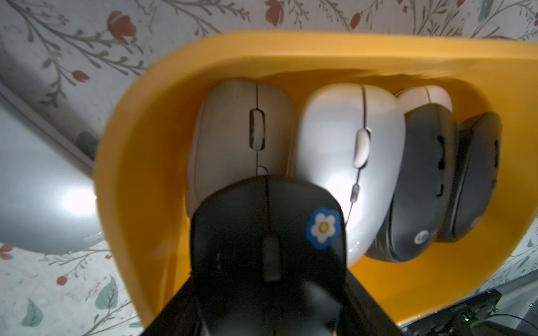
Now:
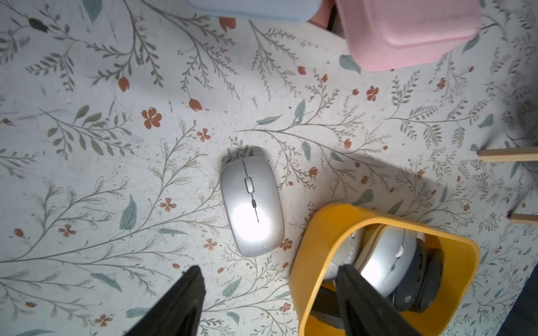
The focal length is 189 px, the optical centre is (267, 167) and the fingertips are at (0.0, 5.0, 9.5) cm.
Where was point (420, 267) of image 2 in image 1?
[441, 165]
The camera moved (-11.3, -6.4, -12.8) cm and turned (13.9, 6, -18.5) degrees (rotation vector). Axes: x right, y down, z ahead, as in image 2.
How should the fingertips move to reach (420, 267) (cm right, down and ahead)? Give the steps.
Match in image 1: (441, 165)
Lens distortion: small
Corrected for the turn = (441, 165) rotated by (-13.9, -6, 18.5) degrees = (402, 261)
Parallax in x = 402 - 420 = -18 px
Pixels from centre = 402 - 267 = 135 px
Depth = (focal length × move right - pixels from centre × move ahead) / parallax = (189 × (-11.3) - 135 × (-12.8)) / (-18) = (-2135.7 - (-1728)) / (-18) = -407.7 / (-18) = 22.6 cm
Right of the camera ≈ 18.3 cm
Down from the camera ≈ 11.2 cm
Offset = (right, down, depth) - fingertips = (18.3, 11.2, 22.6) - (0.0, 5.0, 9.5) = (18.3, 6.2, 13.1) cm
Would closing now pinch that exact spot? no
